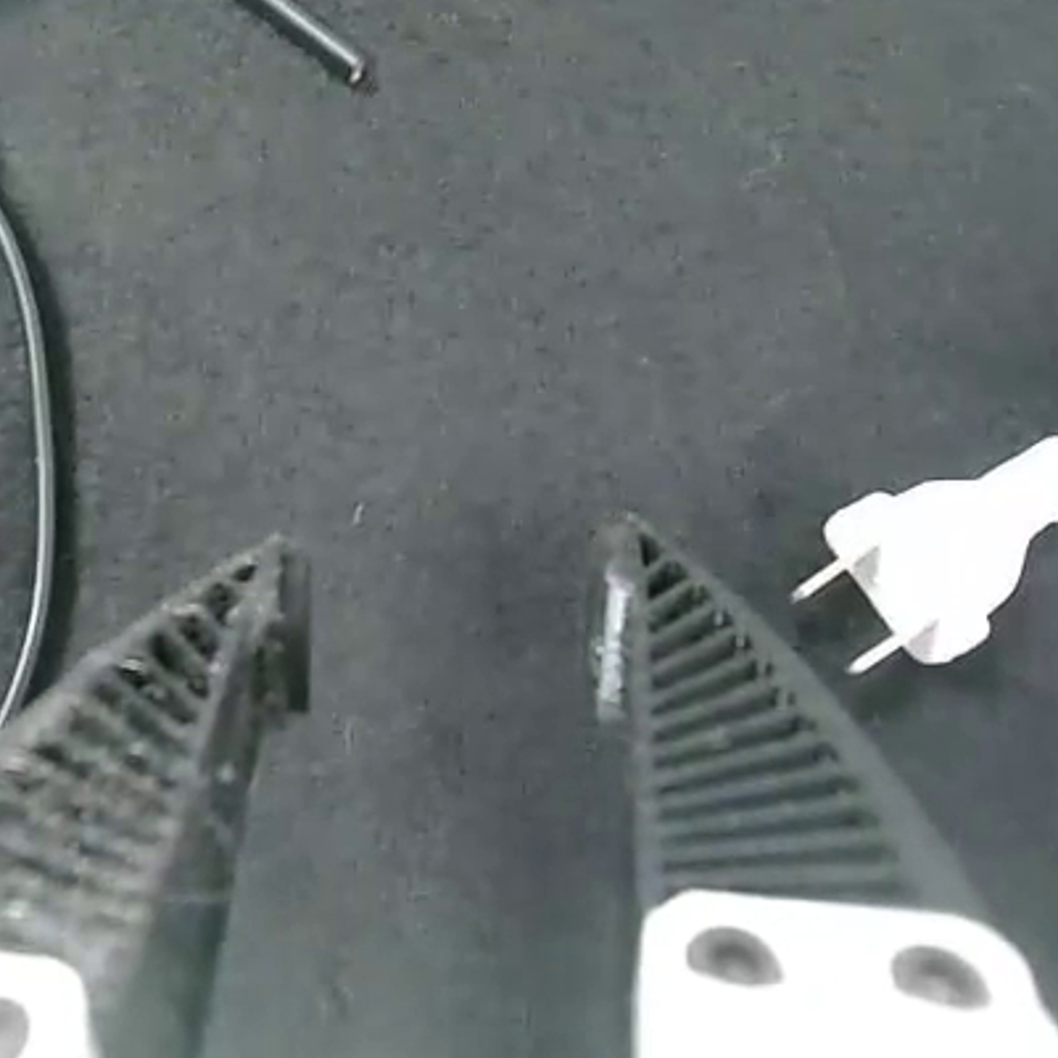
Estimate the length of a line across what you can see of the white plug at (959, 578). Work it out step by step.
Actual size ≈ 2.2 cm
Endpoints: (928, 482), (980, 643)
Apparent size = √((980 - 928)² + (643 - 482)²) = 169 px
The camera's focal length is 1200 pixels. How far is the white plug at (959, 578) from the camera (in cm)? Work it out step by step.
Depth = focal length × actual size / apparent size = 1200 × 2.2 / 169 = 15.6 cm
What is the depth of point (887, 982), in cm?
7.6
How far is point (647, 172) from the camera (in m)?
0.18
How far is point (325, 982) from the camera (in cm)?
15.2
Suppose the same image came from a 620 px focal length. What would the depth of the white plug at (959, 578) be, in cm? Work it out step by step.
Depth = focal length × actual size / apparent size = 620 × 2.2 / 169 = 8.1 cm
